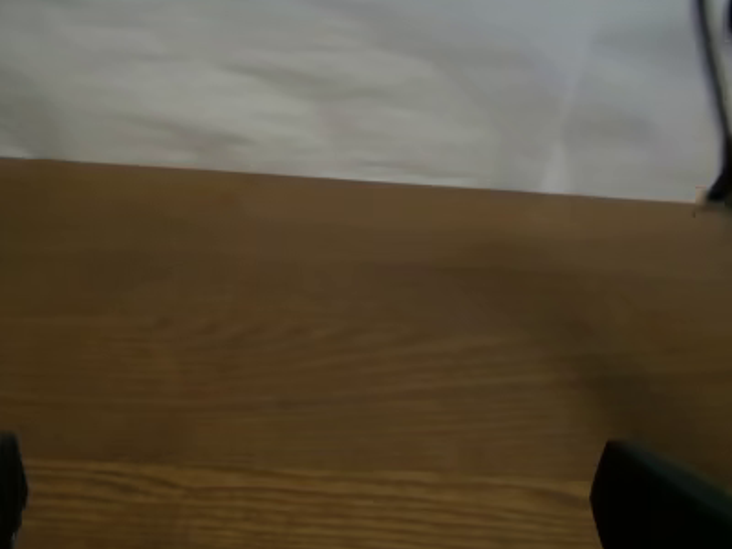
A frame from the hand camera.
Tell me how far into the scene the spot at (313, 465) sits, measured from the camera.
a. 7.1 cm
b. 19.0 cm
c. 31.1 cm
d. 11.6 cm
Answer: c.
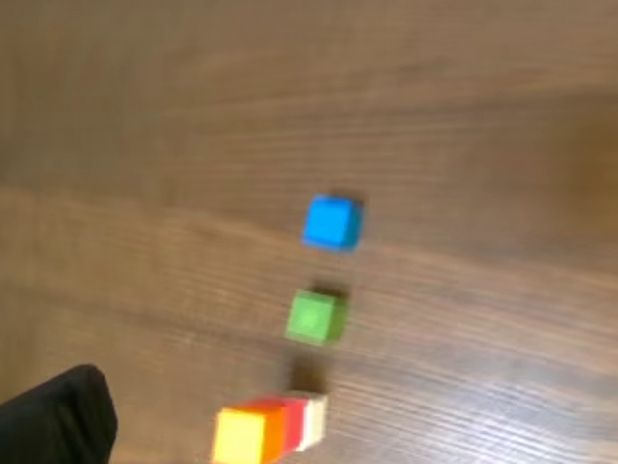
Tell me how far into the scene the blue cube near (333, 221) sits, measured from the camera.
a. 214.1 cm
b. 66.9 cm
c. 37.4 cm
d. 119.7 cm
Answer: c.
